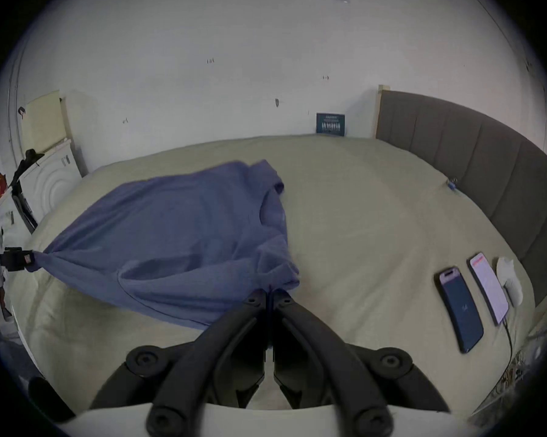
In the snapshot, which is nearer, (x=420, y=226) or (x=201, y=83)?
(x=420, y=226)

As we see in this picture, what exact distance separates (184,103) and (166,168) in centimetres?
48.2

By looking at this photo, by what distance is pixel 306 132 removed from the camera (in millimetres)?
908

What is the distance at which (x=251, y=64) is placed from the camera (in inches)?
25.39

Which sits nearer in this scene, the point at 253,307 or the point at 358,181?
the point at 253,307

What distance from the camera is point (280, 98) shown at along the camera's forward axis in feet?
2.562

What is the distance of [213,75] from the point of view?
0.662m

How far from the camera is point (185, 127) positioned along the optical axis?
825mm

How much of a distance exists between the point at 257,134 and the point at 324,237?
2.703 ft

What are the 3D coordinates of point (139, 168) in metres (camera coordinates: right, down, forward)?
(-0.636, -0.234, 0.639)

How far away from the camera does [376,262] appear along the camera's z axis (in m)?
0.226

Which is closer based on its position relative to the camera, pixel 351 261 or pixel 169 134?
pixel 351 261

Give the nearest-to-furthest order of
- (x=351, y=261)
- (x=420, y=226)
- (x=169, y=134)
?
(x=351, y=261) < (x=420, y=226) < (x=169, y=134)

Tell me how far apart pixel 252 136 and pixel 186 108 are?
0.420 metres

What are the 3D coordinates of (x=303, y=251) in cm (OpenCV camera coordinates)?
(4.5, 4.9, 25.3)

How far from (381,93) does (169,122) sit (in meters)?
1.228

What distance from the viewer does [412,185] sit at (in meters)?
0.372

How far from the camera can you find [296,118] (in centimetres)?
85.5

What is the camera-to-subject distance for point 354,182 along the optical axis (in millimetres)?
401

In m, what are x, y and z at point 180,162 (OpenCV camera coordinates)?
(-0.373, -0.222, 0.604)

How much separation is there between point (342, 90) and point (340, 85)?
0.028 m

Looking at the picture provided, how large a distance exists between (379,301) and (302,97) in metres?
0.968

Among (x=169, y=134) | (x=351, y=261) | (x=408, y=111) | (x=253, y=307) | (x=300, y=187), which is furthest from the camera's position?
(x=169, y=134)
